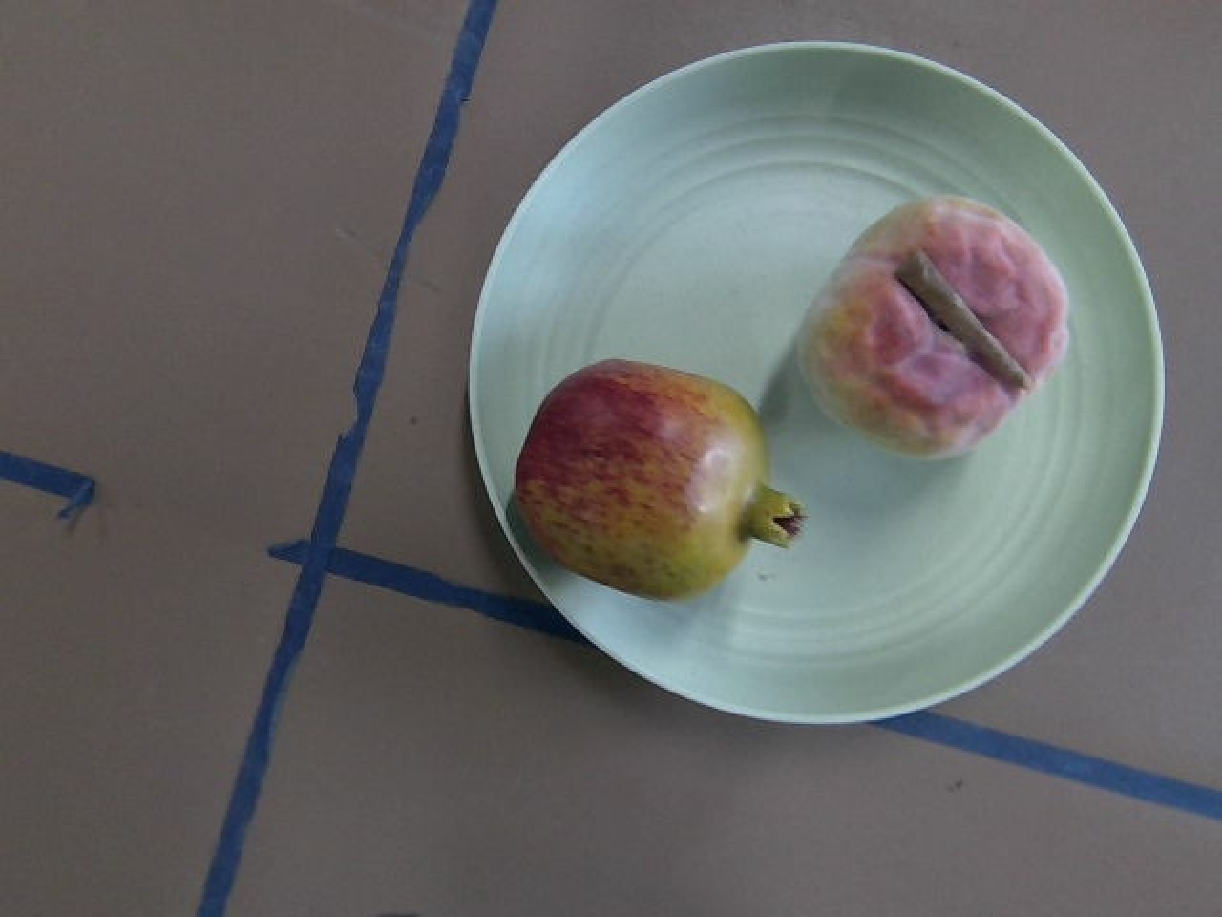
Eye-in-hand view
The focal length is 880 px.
Operator: Quick check: width of the ridged green plate? (Unit: cm) Answer in JSON.
Robot: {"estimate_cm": 22.9}
